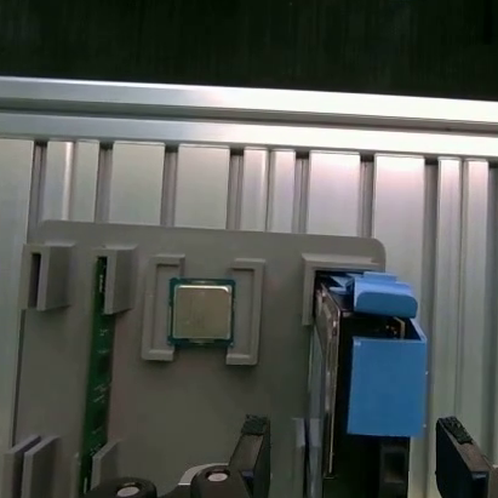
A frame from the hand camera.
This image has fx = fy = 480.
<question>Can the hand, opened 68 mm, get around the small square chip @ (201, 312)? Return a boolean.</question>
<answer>true</answer>
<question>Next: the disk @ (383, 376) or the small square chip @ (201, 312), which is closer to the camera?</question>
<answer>the disk</answer>
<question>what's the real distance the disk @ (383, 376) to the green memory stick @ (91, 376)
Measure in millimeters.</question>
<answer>190 mm</answer>
